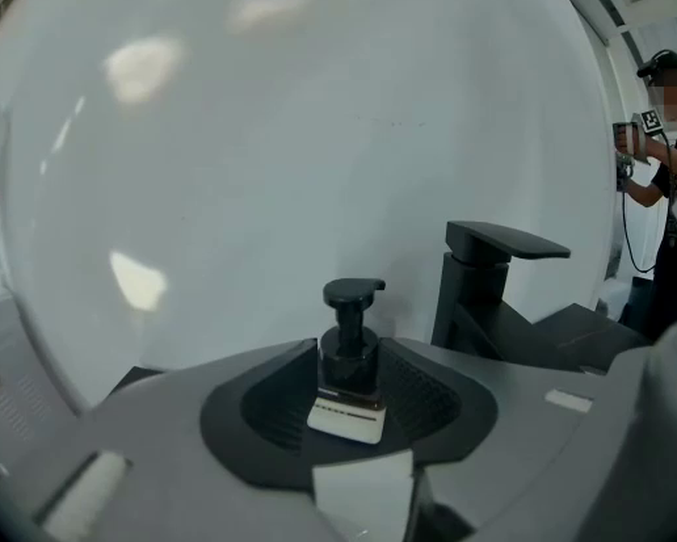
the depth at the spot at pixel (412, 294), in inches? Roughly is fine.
8
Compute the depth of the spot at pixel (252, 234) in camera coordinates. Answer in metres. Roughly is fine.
0.17
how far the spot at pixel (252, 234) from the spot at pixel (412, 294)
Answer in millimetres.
174
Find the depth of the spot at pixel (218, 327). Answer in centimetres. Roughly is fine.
20
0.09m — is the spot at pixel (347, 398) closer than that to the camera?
no
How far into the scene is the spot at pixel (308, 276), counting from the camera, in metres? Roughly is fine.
0.19
